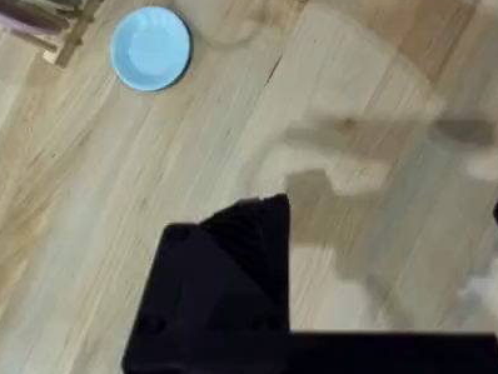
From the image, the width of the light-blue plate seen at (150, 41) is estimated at 79 mm.
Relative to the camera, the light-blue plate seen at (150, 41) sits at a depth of 431 mm.
